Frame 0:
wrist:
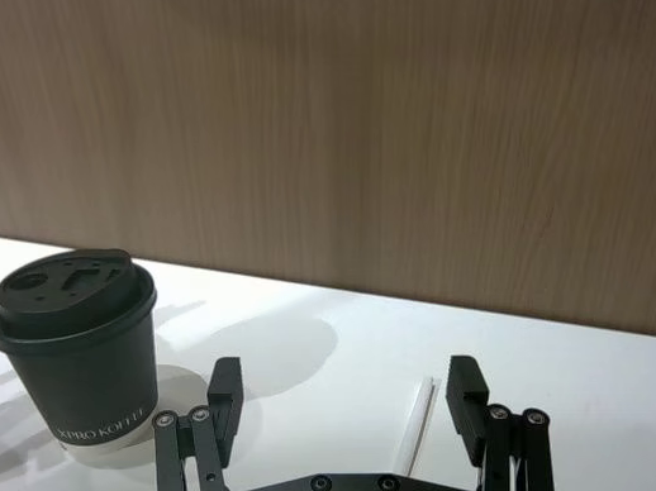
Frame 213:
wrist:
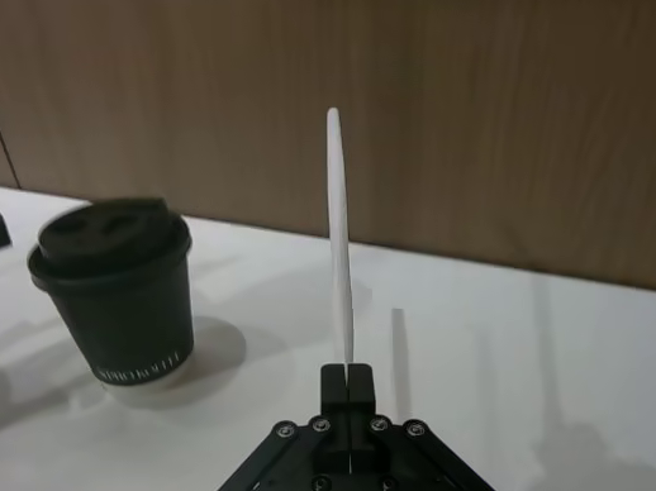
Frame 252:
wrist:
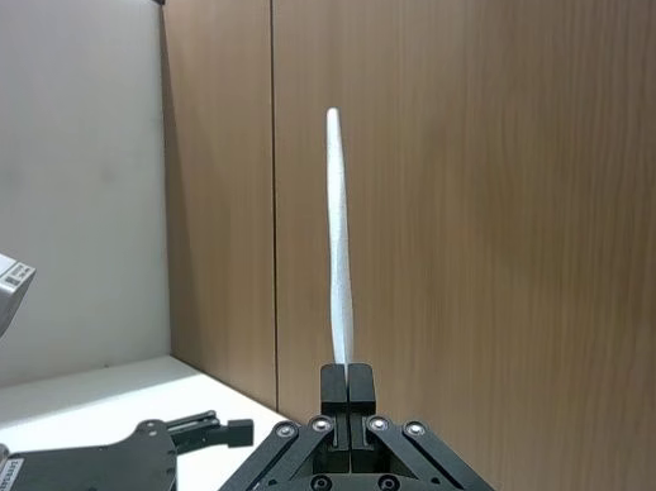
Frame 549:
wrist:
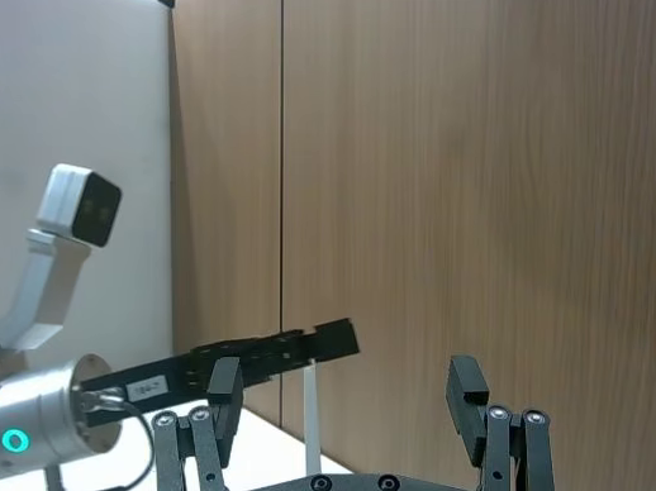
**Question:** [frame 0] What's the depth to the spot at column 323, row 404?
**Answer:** About 332mm.

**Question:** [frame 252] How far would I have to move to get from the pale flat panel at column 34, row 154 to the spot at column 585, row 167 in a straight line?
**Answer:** About 752mm.

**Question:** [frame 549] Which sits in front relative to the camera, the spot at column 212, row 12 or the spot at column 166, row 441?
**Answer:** The spot at column 166, row 441.

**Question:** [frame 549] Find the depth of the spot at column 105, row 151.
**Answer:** About 794mm.

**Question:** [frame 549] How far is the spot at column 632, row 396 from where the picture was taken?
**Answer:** About 324mm.

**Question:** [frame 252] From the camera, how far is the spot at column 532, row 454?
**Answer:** About 405mm.

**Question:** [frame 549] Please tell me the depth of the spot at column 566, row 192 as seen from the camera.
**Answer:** About 356mm.

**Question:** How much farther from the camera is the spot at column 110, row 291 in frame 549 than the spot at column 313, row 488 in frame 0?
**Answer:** 707mm.

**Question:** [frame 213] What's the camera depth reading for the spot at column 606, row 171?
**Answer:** About 360mm.

